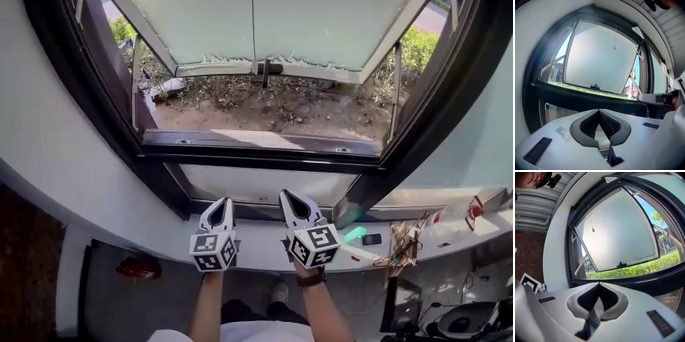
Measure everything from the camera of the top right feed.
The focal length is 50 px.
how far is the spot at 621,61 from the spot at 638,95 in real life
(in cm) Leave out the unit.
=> 44.4
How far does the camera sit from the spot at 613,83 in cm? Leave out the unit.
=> 66.3
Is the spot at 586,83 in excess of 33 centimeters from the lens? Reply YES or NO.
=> YES
